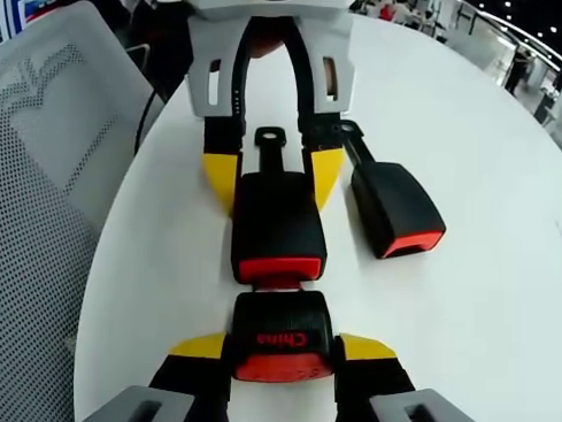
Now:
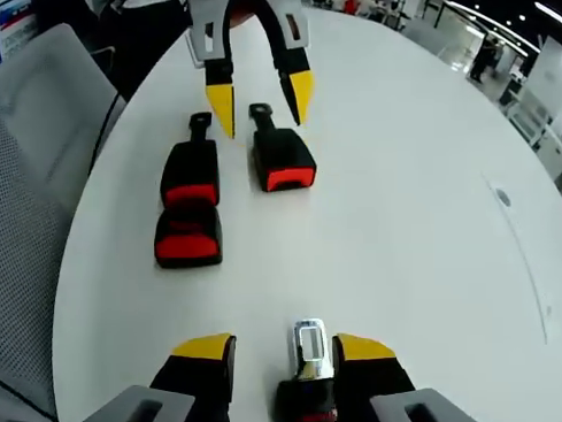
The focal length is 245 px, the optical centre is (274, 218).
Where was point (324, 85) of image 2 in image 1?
[406, 104]
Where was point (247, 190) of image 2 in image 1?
[352, 254]
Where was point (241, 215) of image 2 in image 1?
[348, 294]
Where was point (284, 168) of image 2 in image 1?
[412, 233]
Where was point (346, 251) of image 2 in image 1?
[460, 335]
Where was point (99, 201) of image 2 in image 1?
[128, 250]
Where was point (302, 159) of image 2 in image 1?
[431, 217]
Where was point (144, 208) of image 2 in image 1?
[200, 273]
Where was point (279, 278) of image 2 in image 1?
hidden
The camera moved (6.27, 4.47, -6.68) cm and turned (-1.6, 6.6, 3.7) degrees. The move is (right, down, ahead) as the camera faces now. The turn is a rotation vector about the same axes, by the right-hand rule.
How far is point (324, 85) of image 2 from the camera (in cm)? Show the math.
In image 1: (406, 104)
Lens distortion: too large to triangulate
Depth ≈ 38.4 cm
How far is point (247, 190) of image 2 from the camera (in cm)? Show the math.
In image 1: (352, 254)
Lens distortion: small
Corrected for the turn = (352, 254) rotated by (1.6, -6.6, -3.7) degrees = (324, 242)
Disparity in x = 324 - 247 = 77 px
Pixels from centre = 324 - 274 = 50 px
Depth = (focal length × move right - pixels from centre × move ahead) / disparity = (245 × 6.27 - 50 × (-6.68)) / 77 = (1536.15 - (-334)) / 77 = 1870.15 / 77 = 24.3 cm
